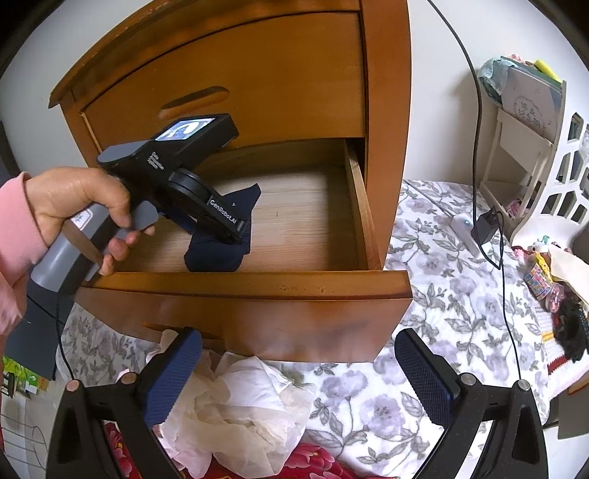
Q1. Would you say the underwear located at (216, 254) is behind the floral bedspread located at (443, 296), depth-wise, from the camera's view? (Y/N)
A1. N.

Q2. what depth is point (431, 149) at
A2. About 561 mm.

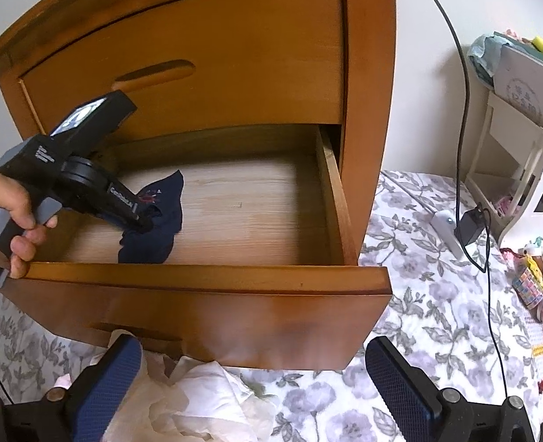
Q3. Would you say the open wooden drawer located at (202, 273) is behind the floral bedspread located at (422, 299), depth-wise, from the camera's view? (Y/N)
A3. N.

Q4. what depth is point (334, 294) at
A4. About 133 mm.

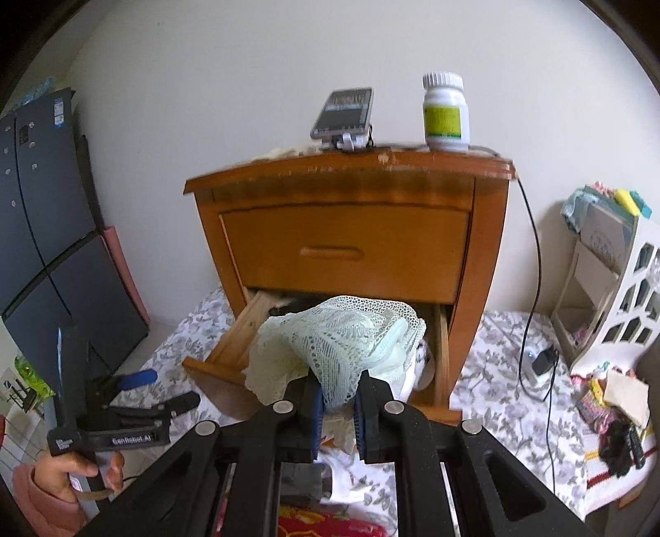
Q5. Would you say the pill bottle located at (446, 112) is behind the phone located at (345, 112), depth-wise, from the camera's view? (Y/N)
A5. N.

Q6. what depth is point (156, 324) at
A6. About 1421 mm.

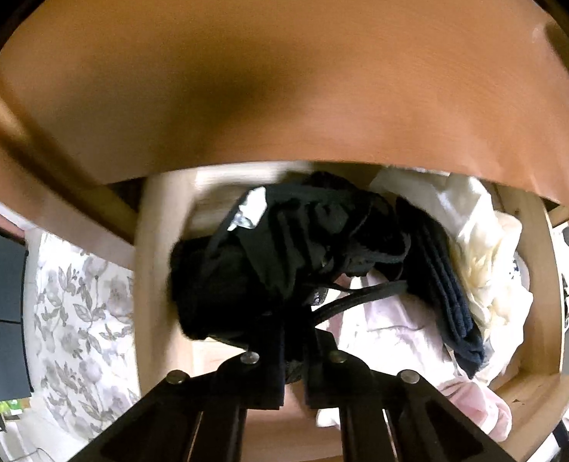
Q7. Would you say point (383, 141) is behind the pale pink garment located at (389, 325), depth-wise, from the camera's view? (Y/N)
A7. N.

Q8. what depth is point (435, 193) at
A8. About 101 mm.

